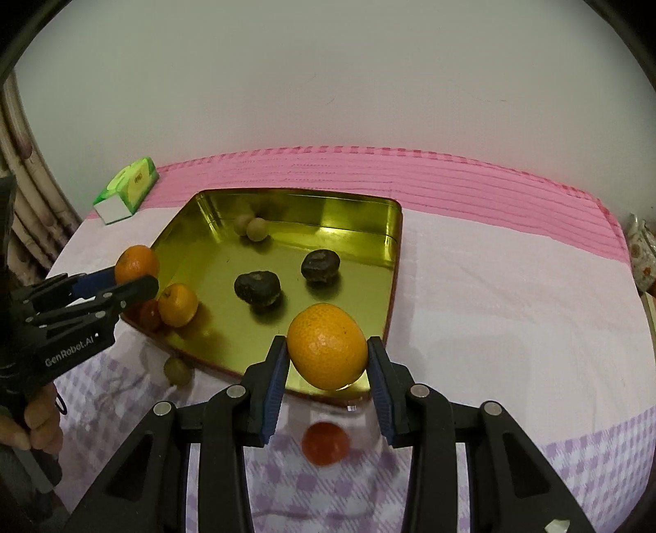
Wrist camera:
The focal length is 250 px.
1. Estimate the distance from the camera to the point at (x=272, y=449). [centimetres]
14.8 centimeters
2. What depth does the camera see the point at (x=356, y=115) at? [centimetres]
33.5 centimeters
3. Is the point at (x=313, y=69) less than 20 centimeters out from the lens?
no
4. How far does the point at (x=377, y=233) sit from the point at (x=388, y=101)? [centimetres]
23.3 centimeters
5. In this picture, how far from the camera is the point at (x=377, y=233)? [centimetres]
25.2 centimeters
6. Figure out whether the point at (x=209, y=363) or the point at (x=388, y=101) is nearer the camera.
the point at (x=209, y=363)
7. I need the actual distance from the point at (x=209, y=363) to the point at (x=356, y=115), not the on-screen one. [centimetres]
38.6 centimeters
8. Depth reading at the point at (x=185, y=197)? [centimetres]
35.8 centimeters
